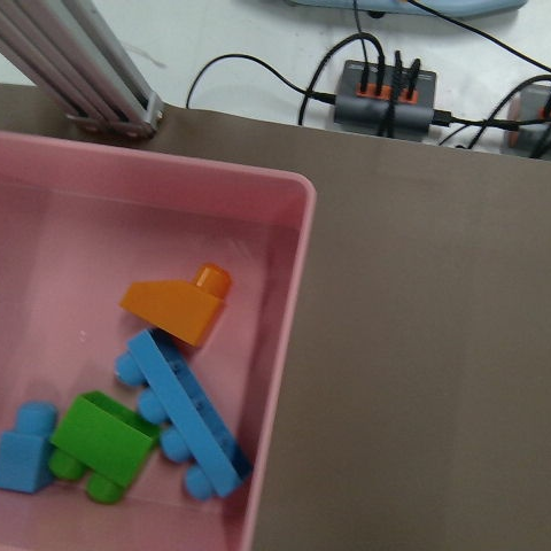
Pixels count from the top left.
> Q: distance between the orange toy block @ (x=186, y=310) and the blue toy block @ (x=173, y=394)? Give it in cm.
5.9cm.
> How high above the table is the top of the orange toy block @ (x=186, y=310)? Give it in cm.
3.1cm.
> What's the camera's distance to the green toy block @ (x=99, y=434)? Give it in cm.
37.0cm.
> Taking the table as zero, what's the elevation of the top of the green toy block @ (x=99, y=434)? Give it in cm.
2.8cm.
